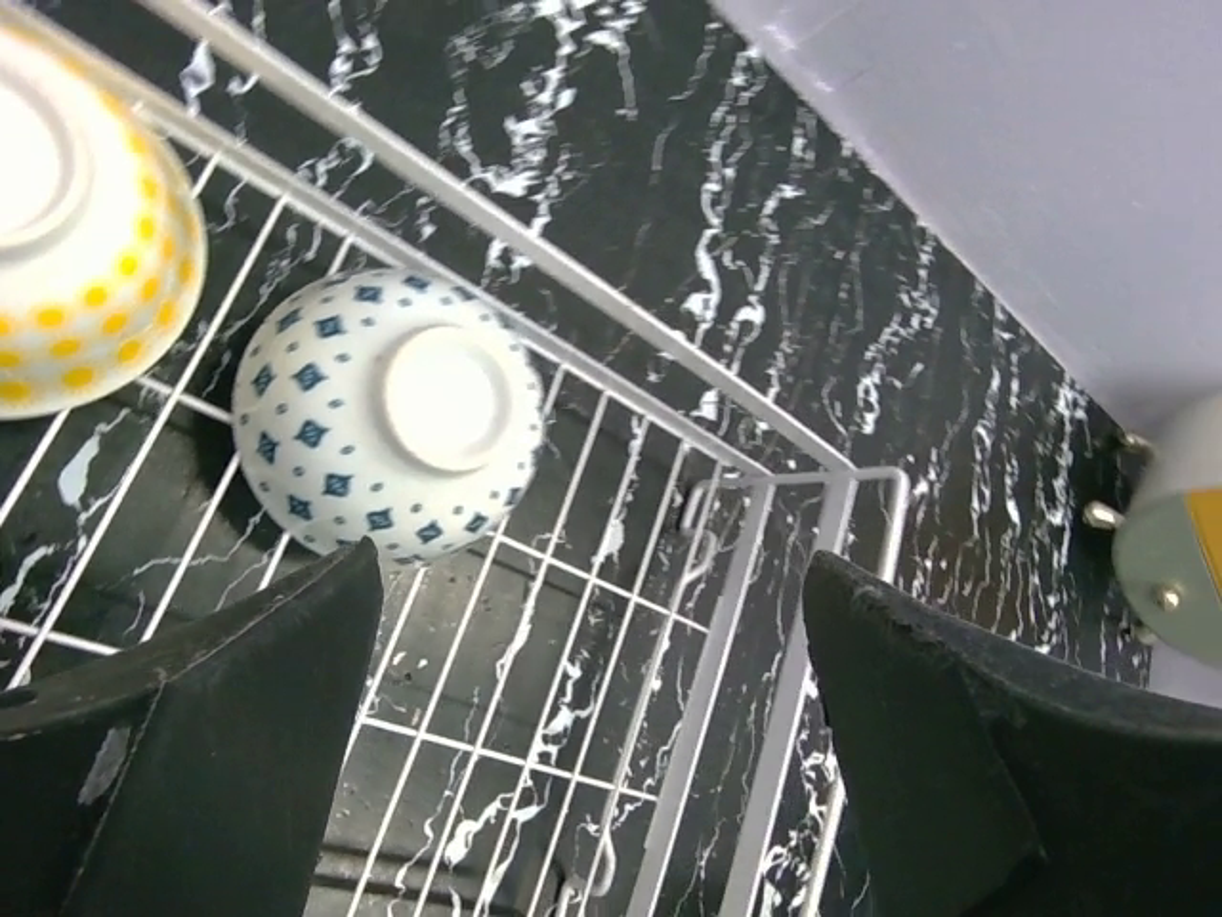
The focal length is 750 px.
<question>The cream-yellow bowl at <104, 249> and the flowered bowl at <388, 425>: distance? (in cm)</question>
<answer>9.0 centimetres.</answer>
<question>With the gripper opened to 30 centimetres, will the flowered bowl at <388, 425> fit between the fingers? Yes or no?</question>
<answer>Yes.</answer>
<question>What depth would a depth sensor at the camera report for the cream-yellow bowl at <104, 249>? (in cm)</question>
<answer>20.2 centimetres.</answer>
